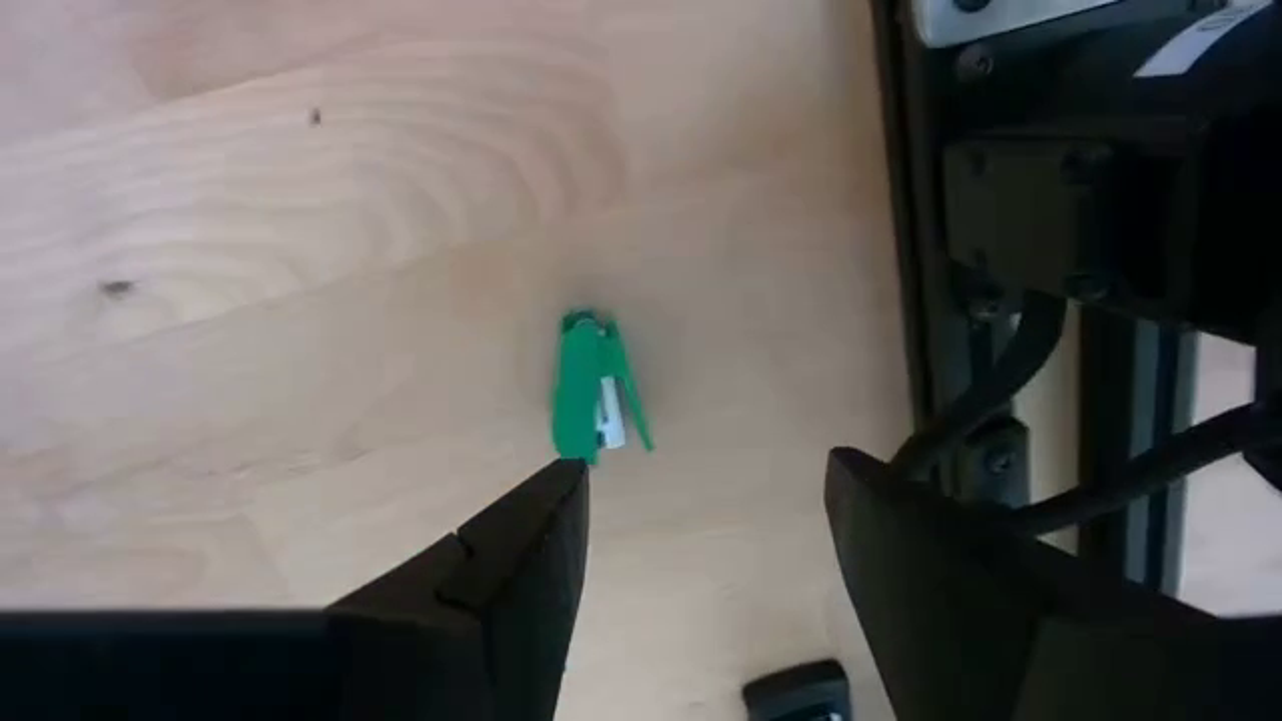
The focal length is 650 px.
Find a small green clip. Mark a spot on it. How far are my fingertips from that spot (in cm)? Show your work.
Where the fingertips would meet: pixel (706, 473), depth ~ 10.9 cm
Small green clip: pixel (597, 385), depth ~ 16.1 cm
Forward = object depth - fingertip depth = 16.1 - 10.9 = 5.2 cm
Right of the fingertips ~ -2.2 cm
Down from the fingertips ~ -1.3 cm
Distance = sqrt(forward**2 + right**2 + down**2) = sqrt(5.2**2 + (-2.2)**2 + (-1.3)**2) = 5.8 cm
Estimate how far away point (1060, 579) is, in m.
0.063
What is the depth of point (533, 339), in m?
0.163
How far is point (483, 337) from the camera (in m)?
0.162
